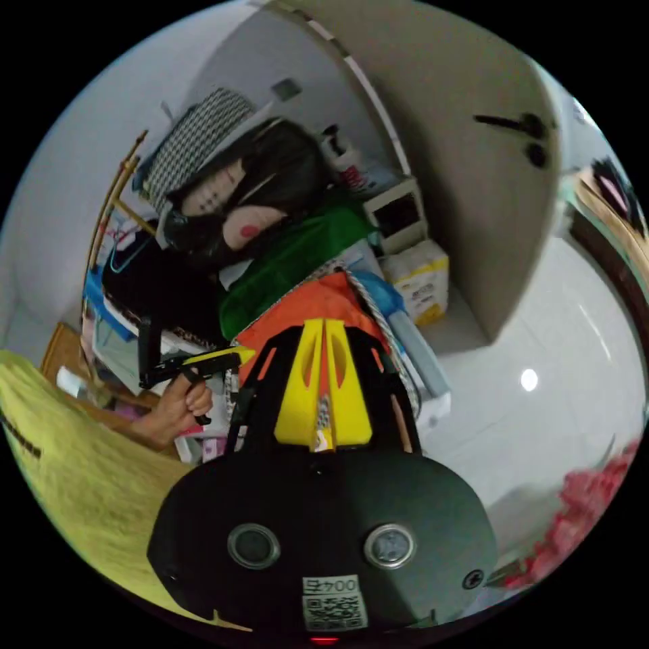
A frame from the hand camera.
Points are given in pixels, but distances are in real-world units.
<question>Can you estimate how far the spot at pixel (x=196, y=200) is from the spot at pixel (x=209, y=230)?</question>
<answer>approx 152 mm</answer>
<question>Give me the range from the camera to the spot at pixel (x=395, y=204).</question>
<answer>The camera is 944 mm from the spot at pixel (x=395, y=204).</answer>
<question>Need depth of the spot at pixel (x=320, y=257) from the camera.</question>
<answer>The camera is 752 mm from the spot at pixel (x=320, y=257).</answer>
<question>For this image, is the spot at pixel (x=305, y=164) less than 1000 mm away from the camera? Answer yes or no.</question>
<answer>yes</answer>
